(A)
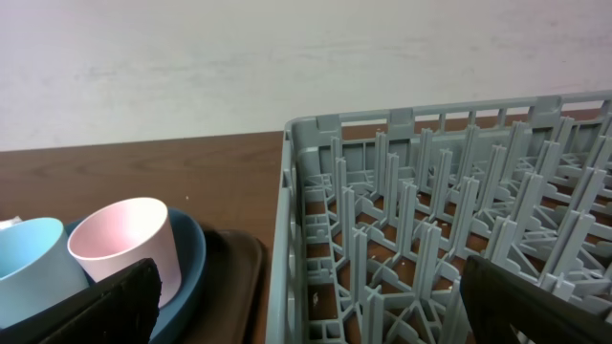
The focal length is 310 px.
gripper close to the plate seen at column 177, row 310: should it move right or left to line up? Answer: left
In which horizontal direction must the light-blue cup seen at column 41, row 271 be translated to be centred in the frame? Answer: right
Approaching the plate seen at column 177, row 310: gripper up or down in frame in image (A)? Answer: down
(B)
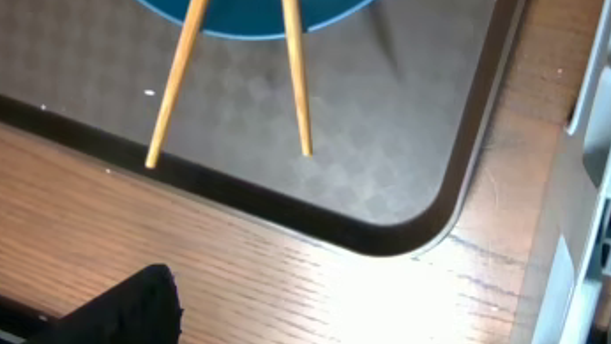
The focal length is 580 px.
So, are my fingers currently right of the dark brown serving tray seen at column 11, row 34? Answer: yep
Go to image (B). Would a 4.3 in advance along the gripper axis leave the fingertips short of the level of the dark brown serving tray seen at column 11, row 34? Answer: yep
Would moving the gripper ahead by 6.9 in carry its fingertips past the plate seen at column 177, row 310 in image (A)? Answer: yep
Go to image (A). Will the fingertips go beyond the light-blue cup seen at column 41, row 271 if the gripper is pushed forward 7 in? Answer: yep
